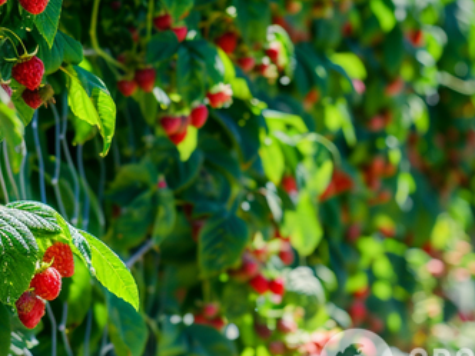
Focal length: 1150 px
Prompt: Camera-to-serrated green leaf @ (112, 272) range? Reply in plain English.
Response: I'd say 30.9 inches.

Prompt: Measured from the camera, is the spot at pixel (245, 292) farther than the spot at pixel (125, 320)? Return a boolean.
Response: true

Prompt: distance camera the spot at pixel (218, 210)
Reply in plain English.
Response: It's about 42.3 inches away.

